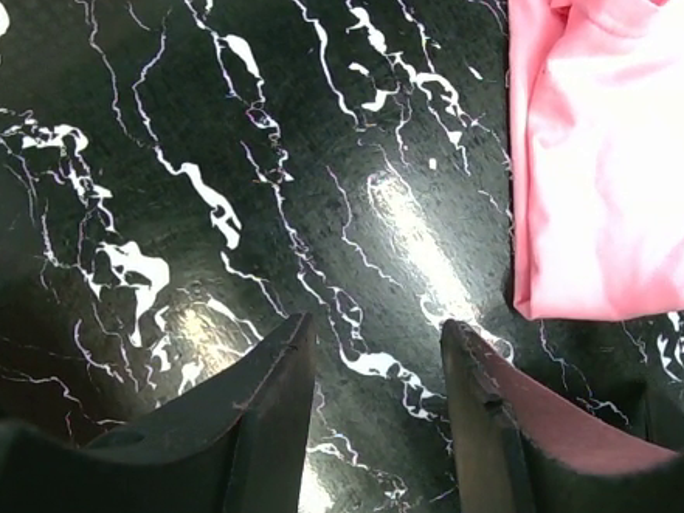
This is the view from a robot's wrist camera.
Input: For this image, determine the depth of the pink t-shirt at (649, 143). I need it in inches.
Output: 13.8
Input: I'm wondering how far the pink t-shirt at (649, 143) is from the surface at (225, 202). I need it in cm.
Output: 25.2
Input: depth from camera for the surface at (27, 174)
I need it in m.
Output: 0.322
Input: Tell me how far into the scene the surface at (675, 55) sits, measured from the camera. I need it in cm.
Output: 34.7
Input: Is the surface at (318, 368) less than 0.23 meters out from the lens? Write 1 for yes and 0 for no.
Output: 0
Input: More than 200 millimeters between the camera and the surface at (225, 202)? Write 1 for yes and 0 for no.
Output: 1
